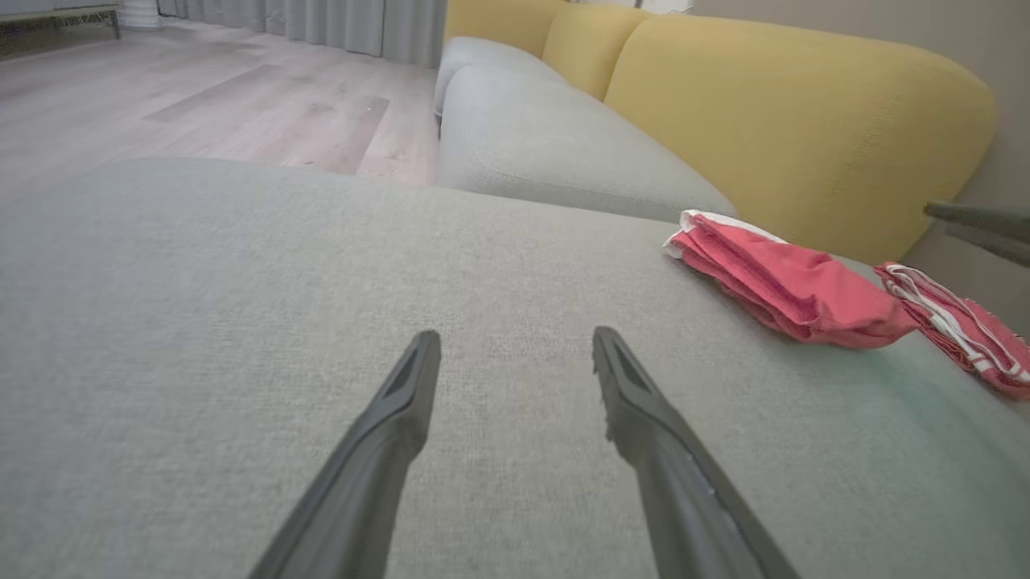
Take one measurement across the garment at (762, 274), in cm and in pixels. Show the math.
True size: about 19.2 cm
Edges: (676, 235), (900, 336)
Size in pixels = sqrt((900 - 676)^2 + (336 - 235)^2) = 246 px
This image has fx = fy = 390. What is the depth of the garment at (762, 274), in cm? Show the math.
Depth = focal length * true size / size in pixels = 390 * 19.2 / 246 = 30.4 cm
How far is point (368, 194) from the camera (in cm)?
36.6
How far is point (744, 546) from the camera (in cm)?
5.5
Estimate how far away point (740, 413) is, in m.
0.239
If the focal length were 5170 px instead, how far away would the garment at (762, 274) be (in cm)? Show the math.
Depth = focal length * true size / size in pixels = 5170 * 19.2 / 246 = 403.5 cm
